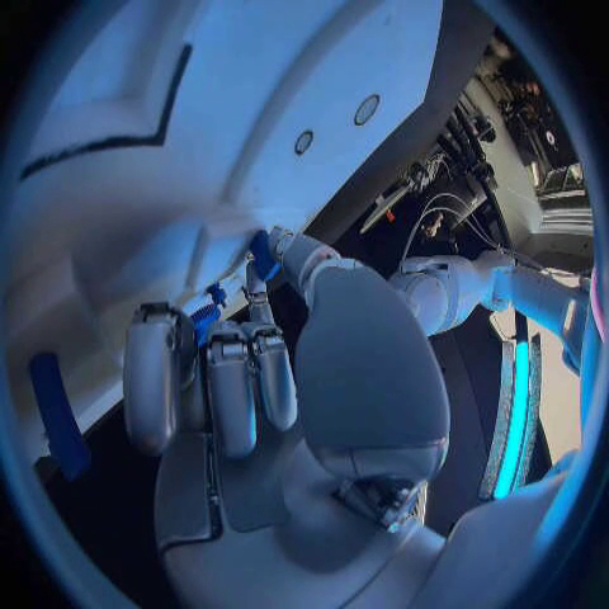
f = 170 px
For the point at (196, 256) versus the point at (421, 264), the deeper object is the point at (421, 264).
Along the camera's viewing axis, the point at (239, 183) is 6.9 cm out.
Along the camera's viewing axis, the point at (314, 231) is 27.6 cm out.
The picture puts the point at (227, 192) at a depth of 7.1 cm.
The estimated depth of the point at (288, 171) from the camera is 8.6 cm.
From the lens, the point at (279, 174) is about 8.3 cm away.
